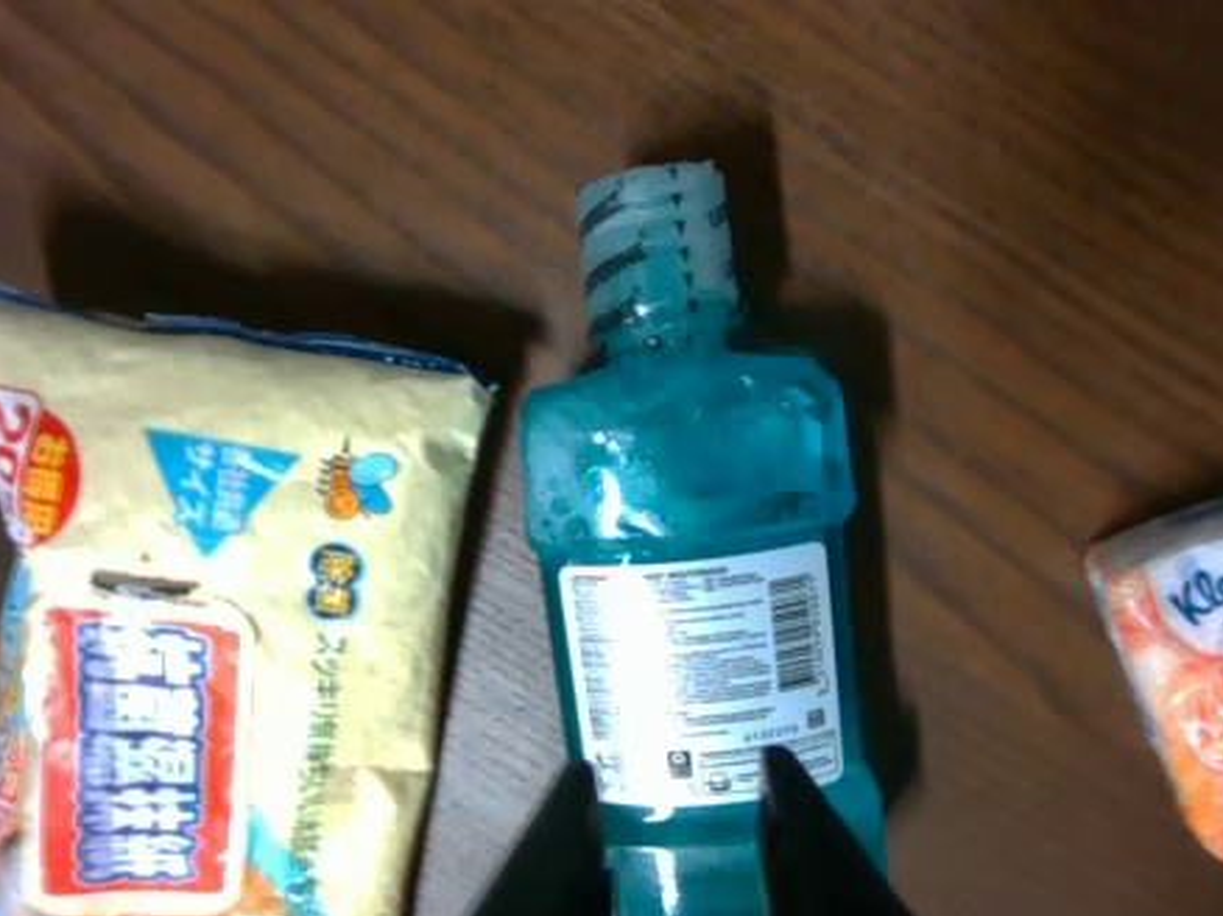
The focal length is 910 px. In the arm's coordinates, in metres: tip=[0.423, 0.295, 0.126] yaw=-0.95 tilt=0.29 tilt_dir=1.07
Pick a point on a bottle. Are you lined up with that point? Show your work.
Bottle: at (685, 504)
Spot straight below the gripper: (715, 600)
Error right in the picture ~ -0.007 m
Error up in the picture ~ 0.018 m
Picture right, in the arm's axes = (cos(yaw), sin(yaw)) = (cos(-0.95), sin(-0.95)) = (0.582, -0.813)
Picture up, in the arm's axes = (-sin(yaw), cos(yaw)) = (0.813, 0.582)
Move = error right * picture right + error up * picture up = -0.007 * (0.582, -0.813) + 0.018 * (0.813, 0.582) = (0.011, 0.016) m
Goal = tip + move = (0.423, 0.295) + (0.011, 0.016) = (0.434, 0.311) m
Length of the move = sqrt(0.011**2 + 0.016**2) = 0.019 m
Lined up (within 0.02 m)? 0.019 < 0.02, so yes
